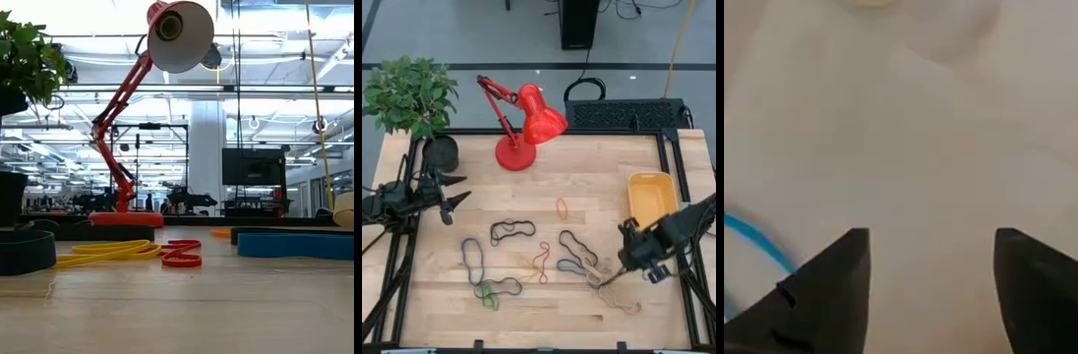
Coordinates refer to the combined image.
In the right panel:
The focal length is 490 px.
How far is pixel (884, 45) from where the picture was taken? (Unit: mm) 173
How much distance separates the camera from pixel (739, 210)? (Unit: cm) 18.4
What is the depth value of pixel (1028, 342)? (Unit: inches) 3.5
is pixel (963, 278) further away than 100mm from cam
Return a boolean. true
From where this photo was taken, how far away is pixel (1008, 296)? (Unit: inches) 3.8
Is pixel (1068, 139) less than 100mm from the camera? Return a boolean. false
